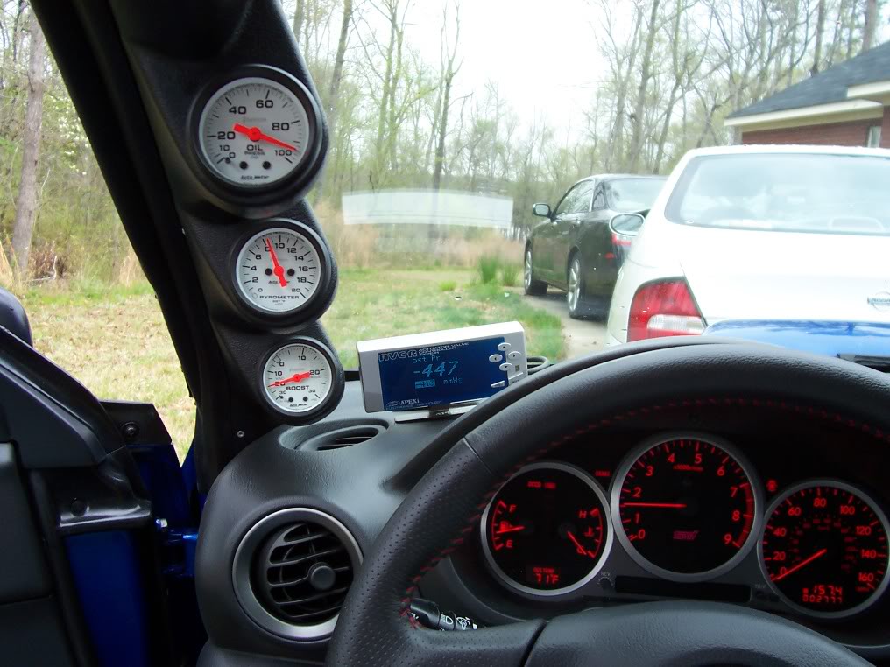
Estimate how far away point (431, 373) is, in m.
0.696
